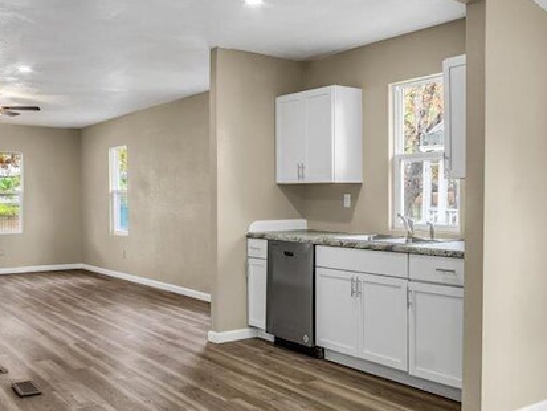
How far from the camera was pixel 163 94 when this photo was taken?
7.69m

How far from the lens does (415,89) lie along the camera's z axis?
4795 millimetres

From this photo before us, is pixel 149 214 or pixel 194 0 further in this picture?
pixel 149 214

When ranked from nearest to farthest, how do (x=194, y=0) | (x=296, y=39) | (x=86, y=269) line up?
(x=194, y=0) → (x=296, y=39) → (x=86, y=269)

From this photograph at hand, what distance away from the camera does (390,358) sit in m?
4.11

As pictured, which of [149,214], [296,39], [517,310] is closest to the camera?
[517,310]

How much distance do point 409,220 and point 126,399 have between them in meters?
2.30

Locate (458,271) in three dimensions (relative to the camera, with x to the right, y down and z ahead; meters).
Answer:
(1.07, 0.38, 3.59)

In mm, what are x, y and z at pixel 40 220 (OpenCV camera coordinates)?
(-3872, 261, 10770)

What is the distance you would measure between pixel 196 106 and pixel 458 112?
4.47 metres

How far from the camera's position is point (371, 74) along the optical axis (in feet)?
16.7

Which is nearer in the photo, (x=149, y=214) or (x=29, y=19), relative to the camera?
(x=29, y=19)

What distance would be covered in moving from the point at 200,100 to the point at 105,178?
3.23 metres

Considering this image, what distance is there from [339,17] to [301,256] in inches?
69.5

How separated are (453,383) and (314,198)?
7.95 feet

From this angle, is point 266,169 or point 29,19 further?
point 266,169

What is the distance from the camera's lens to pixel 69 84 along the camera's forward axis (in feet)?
23.2

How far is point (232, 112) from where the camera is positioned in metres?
5.41

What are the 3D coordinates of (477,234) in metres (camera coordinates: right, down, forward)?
(1.05, 0.15, 3.19)

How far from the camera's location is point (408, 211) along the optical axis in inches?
191

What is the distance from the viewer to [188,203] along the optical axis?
782cm

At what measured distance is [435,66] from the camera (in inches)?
178

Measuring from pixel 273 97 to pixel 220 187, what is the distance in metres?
0.97
